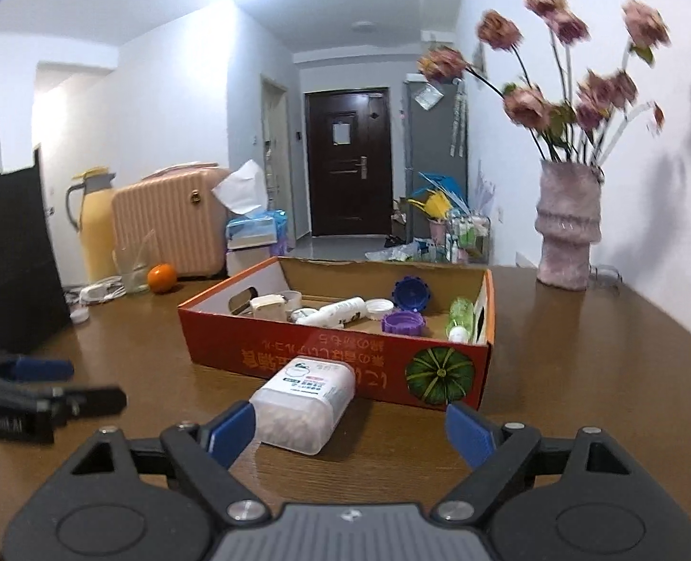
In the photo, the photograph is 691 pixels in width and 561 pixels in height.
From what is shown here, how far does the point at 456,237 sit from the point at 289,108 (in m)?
3.178

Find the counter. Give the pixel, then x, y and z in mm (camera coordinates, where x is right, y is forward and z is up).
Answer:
(567,408), at (208, 270, -114)

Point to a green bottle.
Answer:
(460,318)

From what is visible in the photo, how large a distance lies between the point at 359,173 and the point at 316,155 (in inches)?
25.64

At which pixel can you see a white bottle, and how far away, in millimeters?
[337,311], 453 millimeters

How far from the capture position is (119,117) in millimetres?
2737

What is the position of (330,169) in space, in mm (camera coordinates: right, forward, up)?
(-215, 4800, 1553)

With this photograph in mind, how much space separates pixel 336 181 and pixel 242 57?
2.333 metres

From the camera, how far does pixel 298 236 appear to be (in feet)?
15.318

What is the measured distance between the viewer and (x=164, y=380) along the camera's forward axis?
35.4cm

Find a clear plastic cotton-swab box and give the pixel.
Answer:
(304, 408)

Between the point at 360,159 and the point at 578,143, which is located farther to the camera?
the point at 360,159

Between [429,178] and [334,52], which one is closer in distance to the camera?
[429,178]

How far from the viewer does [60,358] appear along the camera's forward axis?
0.408m

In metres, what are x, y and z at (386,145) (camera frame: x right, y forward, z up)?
(0.545, 4.588, 1.849)

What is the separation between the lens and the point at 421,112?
2.840m

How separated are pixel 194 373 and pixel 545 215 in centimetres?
62.1

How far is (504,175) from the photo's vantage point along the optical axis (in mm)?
1750

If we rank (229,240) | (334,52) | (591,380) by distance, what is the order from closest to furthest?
(591,380), (229,240), (334,52)

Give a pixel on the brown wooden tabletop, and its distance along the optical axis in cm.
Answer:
(567, 384), 30.5 cm

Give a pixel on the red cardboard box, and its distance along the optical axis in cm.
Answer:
[333, 355], 30.7 cm

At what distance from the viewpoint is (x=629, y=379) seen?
0.967 ft

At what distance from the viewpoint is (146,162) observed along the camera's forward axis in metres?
2.833
